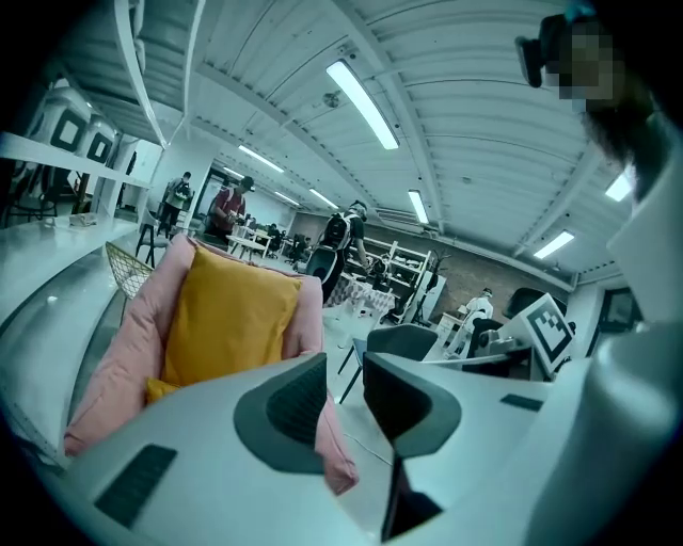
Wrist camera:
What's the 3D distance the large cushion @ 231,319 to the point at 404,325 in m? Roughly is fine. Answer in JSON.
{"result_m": 0.8}

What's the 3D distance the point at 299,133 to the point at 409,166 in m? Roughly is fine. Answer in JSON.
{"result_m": 2.0}

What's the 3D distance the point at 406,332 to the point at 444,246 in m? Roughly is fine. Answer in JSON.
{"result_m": 4.1}

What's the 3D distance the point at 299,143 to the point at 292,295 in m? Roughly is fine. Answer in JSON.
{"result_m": 3.6}

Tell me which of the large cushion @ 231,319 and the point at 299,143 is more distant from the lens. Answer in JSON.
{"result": "point at 299,143"}

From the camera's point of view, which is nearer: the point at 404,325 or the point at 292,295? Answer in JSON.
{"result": "point at 292,295"}

